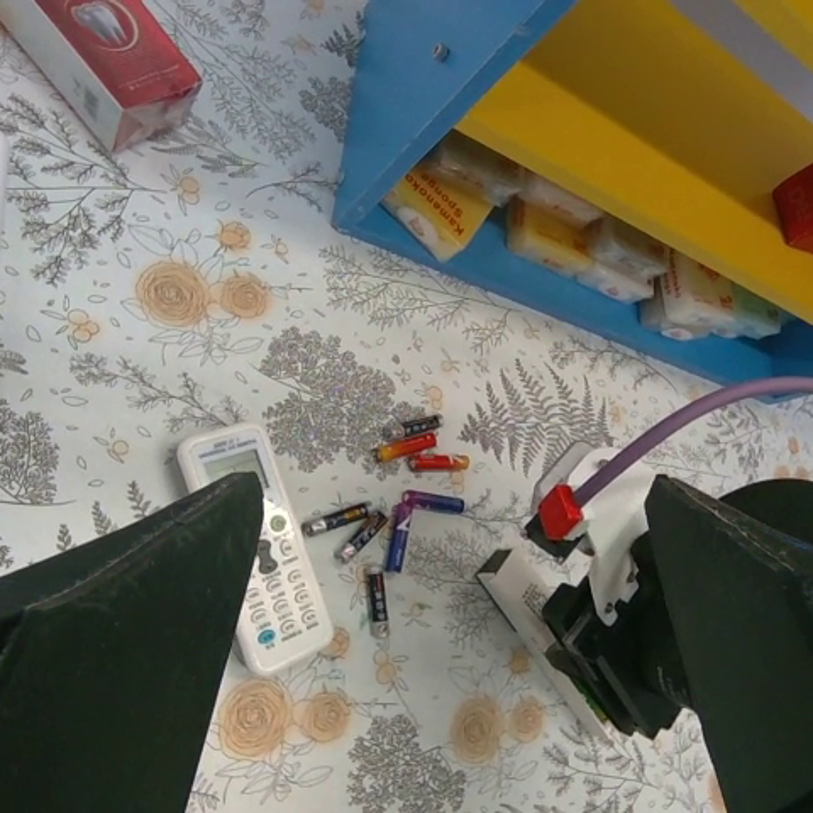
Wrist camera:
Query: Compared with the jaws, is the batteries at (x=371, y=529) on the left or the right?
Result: left
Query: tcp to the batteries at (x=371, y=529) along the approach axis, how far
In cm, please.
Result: 12.2 cm
